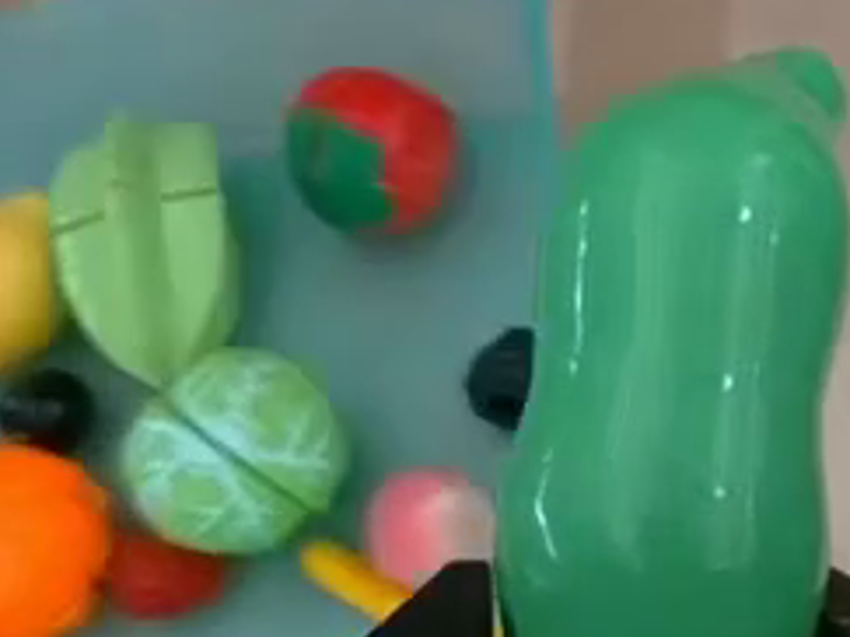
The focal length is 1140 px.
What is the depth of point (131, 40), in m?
0.30
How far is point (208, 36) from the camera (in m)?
0.30
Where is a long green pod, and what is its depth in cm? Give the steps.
Position in the image: (673, 488)
Endpoints: (499, 539), (827, 554)
Size in pixels = √((827 - 499)² + (554 - 539)²) = 328 px
Real size ≈ 2.5 cm
Distance = focal length · real size / size in pixels = 1140 · 2.5 / 328 = 8.7 cm
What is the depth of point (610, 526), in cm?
8.3
